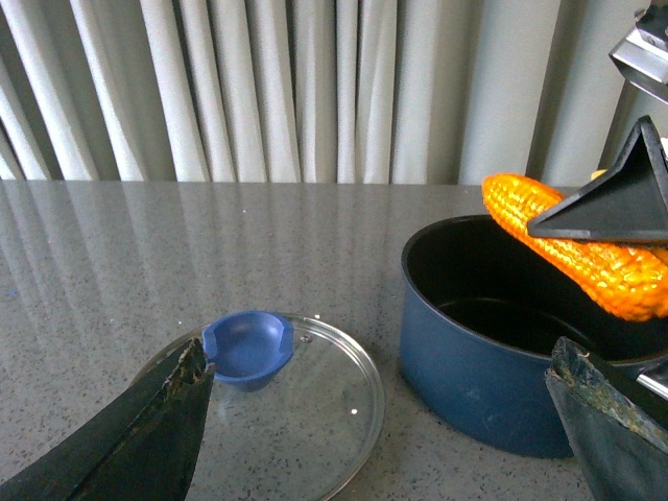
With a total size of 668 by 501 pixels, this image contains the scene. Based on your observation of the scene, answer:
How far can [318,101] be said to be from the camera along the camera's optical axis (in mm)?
591

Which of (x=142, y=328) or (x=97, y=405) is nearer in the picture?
(x=97, y=405)

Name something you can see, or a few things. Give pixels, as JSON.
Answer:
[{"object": "glass lid", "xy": [313, 416]}]

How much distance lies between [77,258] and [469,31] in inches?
22.95

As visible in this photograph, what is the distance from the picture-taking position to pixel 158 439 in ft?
0.250

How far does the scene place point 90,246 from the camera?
1.581 ft

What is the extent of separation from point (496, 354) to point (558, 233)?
0.216 feet

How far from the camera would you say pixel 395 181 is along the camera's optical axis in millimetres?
667

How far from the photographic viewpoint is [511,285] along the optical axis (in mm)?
362

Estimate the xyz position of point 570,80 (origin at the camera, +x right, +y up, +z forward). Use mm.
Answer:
(341, 253, 594)

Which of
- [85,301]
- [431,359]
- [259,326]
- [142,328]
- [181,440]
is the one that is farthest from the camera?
[85,301]

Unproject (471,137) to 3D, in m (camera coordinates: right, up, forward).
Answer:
(0.215, 0.186, 0.647)

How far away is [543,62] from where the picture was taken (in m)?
0.563

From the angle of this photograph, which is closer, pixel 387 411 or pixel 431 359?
pixel 431 359

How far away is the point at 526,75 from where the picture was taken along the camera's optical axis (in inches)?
22.46

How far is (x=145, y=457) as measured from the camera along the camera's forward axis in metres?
0.073

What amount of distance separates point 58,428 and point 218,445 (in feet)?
0.347

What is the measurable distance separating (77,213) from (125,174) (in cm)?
11.5
